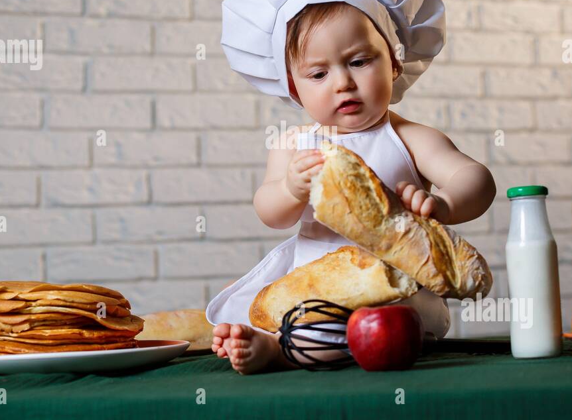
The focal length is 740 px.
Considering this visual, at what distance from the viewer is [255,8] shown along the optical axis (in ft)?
4.01

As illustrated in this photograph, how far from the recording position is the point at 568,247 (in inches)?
93.6

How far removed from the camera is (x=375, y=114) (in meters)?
1.18

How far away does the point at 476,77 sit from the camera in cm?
234

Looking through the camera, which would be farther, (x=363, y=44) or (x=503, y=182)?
(x=503, y=182)

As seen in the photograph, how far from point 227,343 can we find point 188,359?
0.25 metres

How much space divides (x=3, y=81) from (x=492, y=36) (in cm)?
150

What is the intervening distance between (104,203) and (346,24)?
119 centimetres

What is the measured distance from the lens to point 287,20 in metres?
1.16

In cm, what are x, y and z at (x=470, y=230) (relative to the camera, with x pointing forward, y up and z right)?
(228, -6, 57)

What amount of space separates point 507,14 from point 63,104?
142cm

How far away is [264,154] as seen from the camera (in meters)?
2.18

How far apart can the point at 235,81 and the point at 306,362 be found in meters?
1.38

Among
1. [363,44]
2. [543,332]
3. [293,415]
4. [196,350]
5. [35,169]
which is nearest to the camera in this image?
[293,415]

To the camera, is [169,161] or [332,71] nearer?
[332,71]

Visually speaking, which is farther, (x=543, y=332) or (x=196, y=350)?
(x=196, y=350)

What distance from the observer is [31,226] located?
6.76 feet

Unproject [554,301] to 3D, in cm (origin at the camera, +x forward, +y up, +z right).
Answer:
(87, -11, 31)

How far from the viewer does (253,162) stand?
7.12 feet

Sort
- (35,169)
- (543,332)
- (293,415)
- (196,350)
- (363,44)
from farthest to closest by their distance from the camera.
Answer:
(35,169), (196,350), (363,44), (543,332), (293,415)

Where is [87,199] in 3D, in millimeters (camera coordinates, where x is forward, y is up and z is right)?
(2089, 31, -555)

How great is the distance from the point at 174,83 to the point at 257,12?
95 centimetres

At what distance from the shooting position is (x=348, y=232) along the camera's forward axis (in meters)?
0.84
